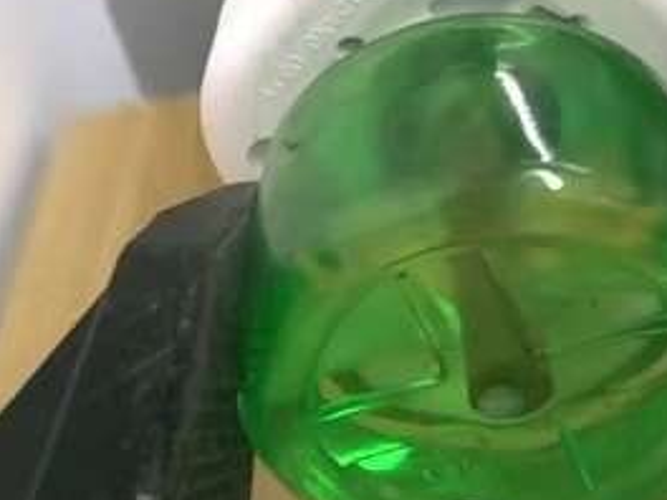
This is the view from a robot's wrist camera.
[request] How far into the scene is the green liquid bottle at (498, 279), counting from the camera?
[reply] about 2.9 in
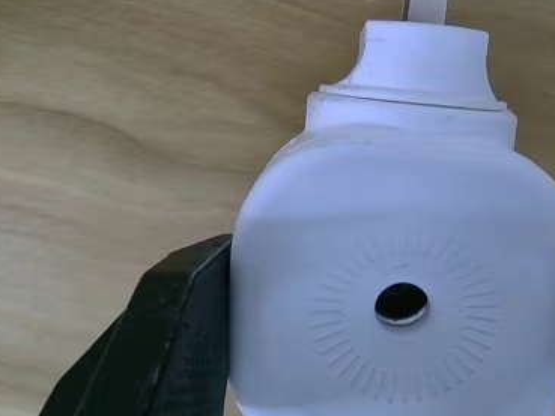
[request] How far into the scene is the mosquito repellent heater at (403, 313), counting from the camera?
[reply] about 3.6 in
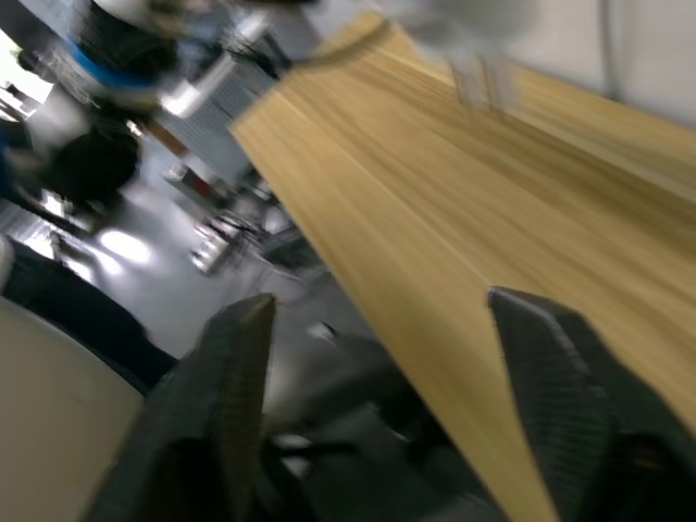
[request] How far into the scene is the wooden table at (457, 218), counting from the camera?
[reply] about 15.5 in
